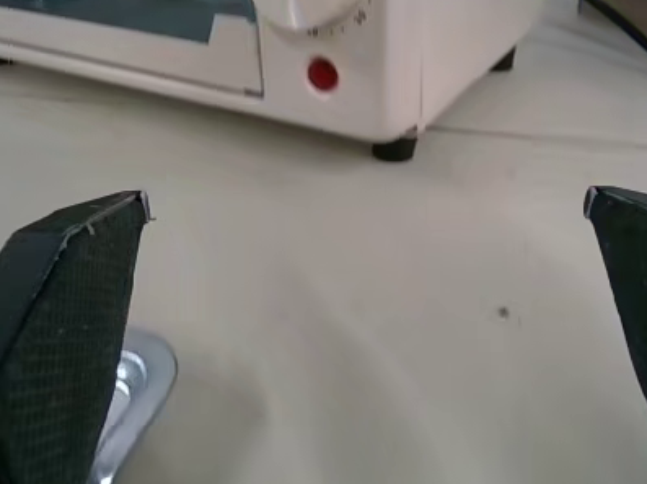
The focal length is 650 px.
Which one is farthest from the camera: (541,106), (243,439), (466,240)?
(541,106)

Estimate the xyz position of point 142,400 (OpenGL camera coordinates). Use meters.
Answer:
(-0.043, -0.037, -0.153)

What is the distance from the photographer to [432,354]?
17.5cm

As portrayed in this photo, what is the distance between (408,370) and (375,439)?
0.02 meters

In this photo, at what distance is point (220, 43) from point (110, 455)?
167 millimetres

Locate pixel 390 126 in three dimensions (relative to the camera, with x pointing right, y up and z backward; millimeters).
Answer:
(24, 43, -233)

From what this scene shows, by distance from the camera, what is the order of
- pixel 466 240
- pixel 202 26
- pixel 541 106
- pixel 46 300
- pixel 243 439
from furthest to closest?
pixel 541 106 → pixel 202 26 → pixel 466 240 → pixel 243 439 → pixel 46 300

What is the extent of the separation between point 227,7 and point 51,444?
0.22 meters

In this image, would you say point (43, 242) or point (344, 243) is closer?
point (43, 242)

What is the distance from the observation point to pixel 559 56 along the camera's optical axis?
363mm

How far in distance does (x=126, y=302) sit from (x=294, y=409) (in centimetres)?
7.9

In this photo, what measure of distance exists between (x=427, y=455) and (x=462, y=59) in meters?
0.18

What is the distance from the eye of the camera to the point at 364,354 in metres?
0.18

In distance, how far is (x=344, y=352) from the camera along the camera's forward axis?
17.7 cm

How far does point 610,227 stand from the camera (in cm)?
9.4

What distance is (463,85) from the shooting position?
27.6 cm

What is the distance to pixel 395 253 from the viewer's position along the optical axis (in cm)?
21.7

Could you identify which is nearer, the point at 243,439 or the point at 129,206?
the point at 129,206

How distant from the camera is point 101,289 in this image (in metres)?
0.08

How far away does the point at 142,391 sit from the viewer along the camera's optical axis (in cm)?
15.4

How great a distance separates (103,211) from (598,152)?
236 millimetres

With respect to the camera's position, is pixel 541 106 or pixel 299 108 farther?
pixel 541 106

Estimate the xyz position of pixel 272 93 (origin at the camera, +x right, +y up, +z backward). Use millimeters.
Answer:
(-20, 58, -246)
